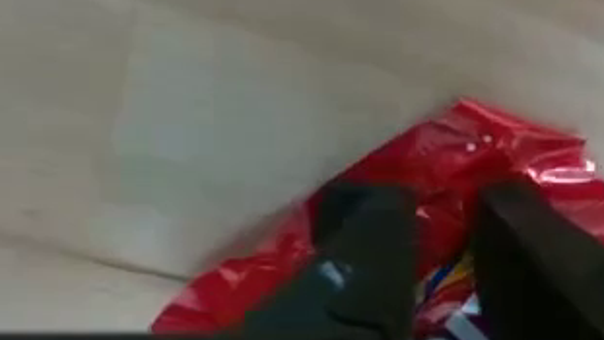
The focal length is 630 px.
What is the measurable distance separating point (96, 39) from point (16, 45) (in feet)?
0.035

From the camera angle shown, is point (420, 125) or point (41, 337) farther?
point (420, 125)

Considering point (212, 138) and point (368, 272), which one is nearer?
point (368, 272)

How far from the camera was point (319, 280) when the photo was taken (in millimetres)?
70

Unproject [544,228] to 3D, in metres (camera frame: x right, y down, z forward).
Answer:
(0.031, 0.008, 0.079)

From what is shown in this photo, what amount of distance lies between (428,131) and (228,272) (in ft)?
0.135

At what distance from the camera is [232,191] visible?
0.105 metres

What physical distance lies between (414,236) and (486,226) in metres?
0.013

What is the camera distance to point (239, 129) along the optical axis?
98mm

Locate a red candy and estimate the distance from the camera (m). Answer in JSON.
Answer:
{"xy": [503, 148], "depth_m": 0.094}

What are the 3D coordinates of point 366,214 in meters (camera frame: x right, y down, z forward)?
(0.009, 0.006, 0.088)

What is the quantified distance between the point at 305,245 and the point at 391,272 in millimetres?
37

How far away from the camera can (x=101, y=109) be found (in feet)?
0.318

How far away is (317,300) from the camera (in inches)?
2.58

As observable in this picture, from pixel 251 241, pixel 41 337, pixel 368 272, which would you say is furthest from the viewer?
pixel 251 241

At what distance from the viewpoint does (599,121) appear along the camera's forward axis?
0.093m

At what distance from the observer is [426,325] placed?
104 millimetres

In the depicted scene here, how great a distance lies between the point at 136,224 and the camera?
0.111 meters
